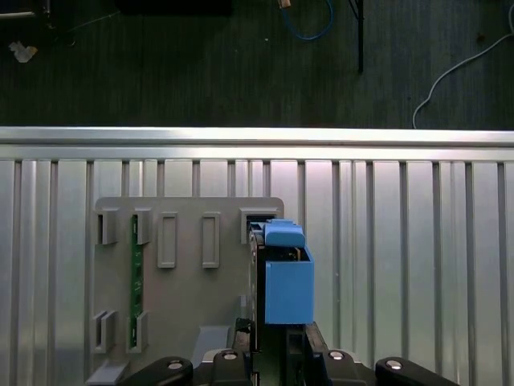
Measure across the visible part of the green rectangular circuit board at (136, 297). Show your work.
Actual size ≈ 13.3 cm
Endpoints: (136, 215), (136, 345)
Size in the image = 345 - 215 = 130 px
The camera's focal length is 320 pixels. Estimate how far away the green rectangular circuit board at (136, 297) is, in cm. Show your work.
Distance from the camera = focal length · actual size / size in the image = 320 · 13.3 / 130 = 32.7 cm
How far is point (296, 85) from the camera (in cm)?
119.3
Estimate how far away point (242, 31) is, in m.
1.189
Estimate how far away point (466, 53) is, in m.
1.231
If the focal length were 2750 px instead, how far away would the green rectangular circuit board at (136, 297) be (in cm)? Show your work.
Distance from the camera = focal length · actual size / size in the image = 2750 · 13.3 / 130 = 281.3 cm
